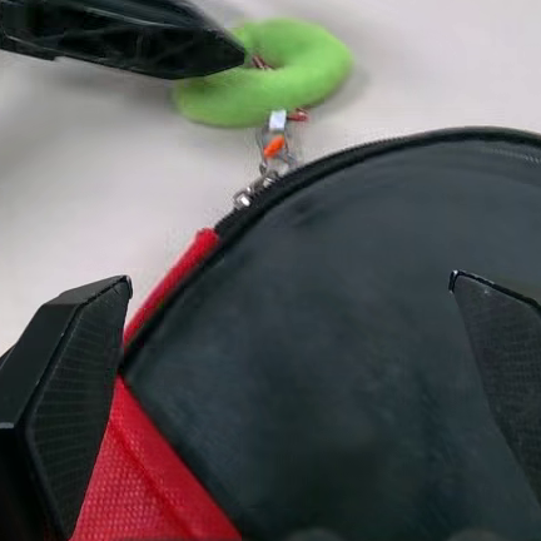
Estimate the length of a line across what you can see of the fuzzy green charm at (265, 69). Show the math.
True size ≈ 8.0 cm
Edges: (177, 103), (340, 41)
Size in the image = √((340 - 177)² + (103 - 41)²) = 174 px
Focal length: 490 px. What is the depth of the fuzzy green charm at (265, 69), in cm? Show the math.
Distance from the camera = focal length · true size / size in the image = 490 · 8.0 / 174 = 22.5 cm
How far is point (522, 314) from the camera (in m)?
0.080
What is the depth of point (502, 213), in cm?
16.5
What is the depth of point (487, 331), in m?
0.092
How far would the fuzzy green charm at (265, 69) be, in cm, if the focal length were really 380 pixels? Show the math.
Distance from the camera = focal length · true size / size in the image = 380 · 8.0 / 174 = 17.5 cm
